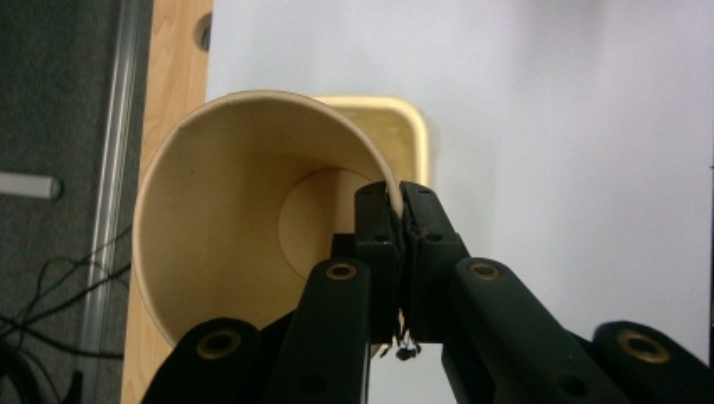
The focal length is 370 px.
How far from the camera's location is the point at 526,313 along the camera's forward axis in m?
0.060

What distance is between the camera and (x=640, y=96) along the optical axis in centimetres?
33.1

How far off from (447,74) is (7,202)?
167.0 cm

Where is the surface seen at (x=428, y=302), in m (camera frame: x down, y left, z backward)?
(0.022, -0.016, -0.080)

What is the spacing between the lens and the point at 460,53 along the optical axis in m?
0.366

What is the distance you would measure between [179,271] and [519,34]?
0.372 m

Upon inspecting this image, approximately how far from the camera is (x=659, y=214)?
324 mm

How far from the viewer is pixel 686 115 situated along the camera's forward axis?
1.062 ft

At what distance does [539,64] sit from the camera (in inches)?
13.78

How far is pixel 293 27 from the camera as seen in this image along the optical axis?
15.87 inches

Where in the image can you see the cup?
(253, 209)

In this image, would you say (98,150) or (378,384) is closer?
(378,384)

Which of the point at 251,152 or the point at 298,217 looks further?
the point at 298,217

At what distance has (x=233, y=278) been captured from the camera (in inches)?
5.95

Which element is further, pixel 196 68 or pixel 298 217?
pixel 196 68

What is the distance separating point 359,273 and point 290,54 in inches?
15.08

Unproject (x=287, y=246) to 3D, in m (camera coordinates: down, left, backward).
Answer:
(0.023, 0.037, -0.191)

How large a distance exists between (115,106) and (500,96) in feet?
4.427
